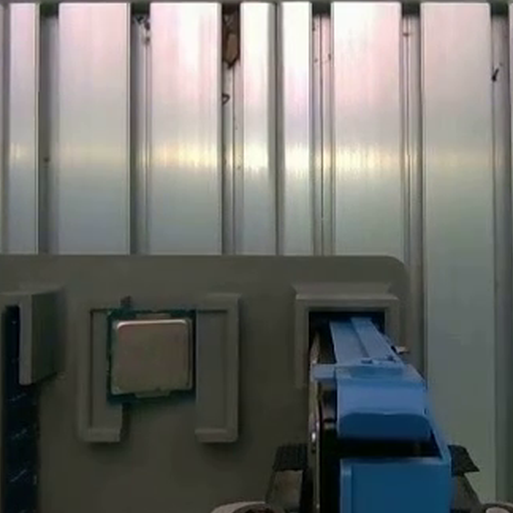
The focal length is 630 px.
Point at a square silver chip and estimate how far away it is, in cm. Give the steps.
Location: (149, 361)
Endpoints: (110, 358), (191, 355)
Apparent size = √((191 - 110)² + (358 - 355)²) = 81 px
Physical size ≈ 3.2 cm
Distance = focal length × physical size / apparent size = 630 × 3.2 / 81 = 24.9 cm
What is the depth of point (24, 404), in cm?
25.1
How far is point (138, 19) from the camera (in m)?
0.283
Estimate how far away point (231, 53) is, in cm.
28.2
